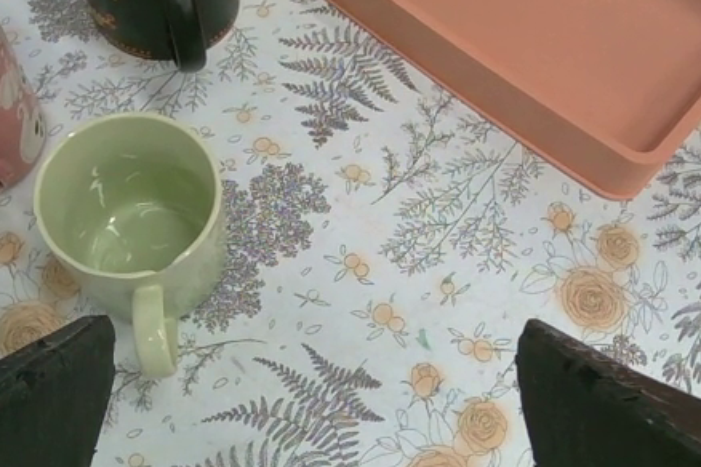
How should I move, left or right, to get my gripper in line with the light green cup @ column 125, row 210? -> left
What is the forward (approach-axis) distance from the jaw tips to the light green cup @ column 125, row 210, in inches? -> ~7.6 inches
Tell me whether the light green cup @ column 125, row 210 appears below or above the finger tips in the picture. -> above
